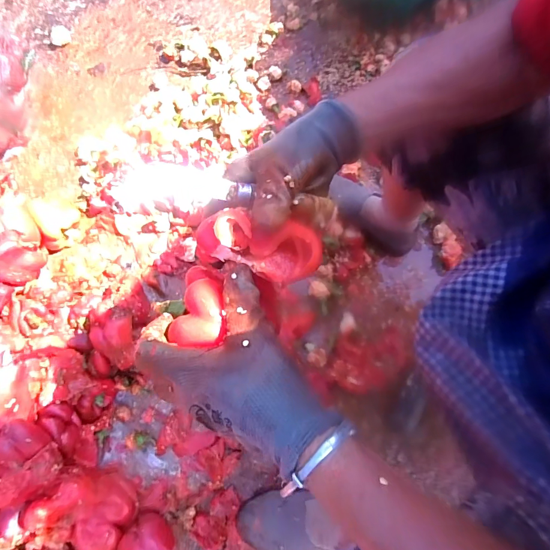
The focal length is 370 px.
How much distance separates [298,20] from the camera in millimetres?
1038

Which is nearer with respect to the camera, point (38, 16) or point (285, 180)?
point (285, 180)

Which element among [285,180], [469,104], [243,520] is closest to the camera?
[285,180]

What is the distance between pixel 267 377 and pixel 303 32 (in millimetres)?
1114

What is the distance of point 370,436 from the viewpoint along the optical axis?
27.74 inches

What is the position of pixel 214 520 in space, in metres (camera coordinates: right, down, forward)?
(-0.101, 0.401, 0.641)

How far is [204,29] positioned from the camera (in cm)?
104.6

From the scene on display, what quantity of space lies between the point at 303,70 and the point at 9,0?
39.17 inches

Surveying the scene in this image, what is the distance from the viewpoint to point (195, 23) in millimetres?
1063

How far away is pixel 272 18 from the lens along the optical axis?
1.07m

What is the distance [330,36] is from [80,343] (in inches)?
40.67

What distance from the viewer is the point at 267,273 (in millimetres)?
287

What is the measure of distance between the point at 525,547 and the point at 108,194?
2.808ft

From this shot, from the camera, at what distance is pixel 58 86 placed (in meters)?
0.98

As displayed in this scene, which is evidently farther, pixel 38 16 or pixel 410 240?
pixel 38 16

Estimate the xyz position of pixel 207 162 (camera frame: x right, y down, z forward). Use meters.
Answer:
(-0.152, -0.256, 0.810)

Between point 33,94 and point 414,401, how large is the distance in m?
1.19

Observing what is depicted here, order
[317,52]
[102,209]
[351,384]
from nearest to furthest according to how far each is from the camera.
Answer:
1. [351,384]
2. [102,209]
3. [317,52]

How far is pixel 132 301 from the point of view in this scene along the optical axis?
0.66m

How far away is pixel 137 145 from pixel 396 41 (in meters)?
0.76

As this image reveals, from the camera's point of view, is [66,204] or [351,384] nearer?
[351,384]

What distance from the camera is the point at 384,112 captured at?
0.31 m

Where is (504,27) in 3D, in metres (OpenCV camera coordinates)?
(0.187, -0.202, 0.296)
